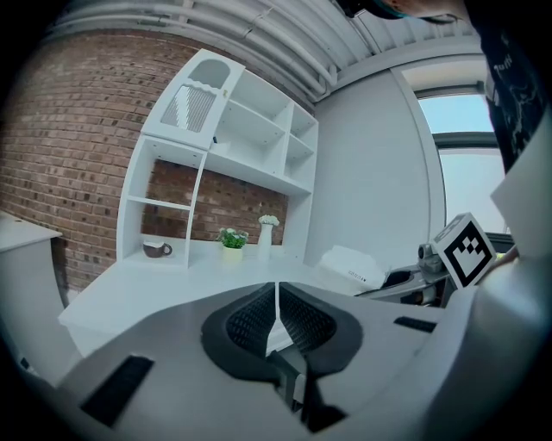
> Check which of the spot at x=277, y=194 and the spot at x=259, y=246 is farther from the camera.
the spot at x=277, y=194
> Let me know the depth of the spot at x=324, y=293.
approx. 8.4 centimetres
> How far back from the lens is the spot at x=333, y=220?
approx. 107.8 centimetres
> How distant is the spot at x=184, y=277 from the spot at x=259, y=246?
approx. 49.2 centimetres
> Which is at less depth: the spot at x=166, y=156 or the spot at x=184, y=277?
the spot at x=184, y=277
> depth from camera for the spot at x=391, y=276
approx. 17.8 centimetres
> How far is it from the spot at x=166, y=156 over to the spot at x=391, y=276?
approx. 90.0 centimetres
